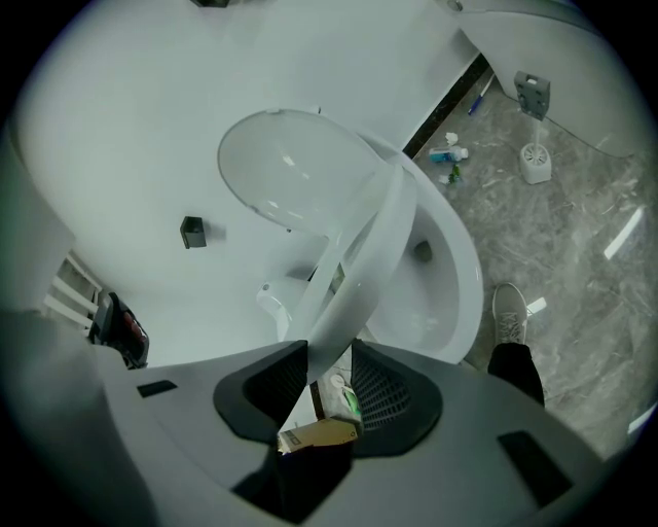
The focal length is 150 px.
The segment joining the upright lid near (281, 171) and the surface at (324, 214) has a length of 18.4 centimeters.
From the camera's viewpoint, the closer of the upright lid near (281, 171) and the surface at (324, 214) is the upright lid near (281, 171).
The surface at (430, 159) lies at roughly 55.8 centimeters from the camera.
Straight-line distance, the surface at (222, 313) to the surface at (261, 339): 49.8 centimeters.
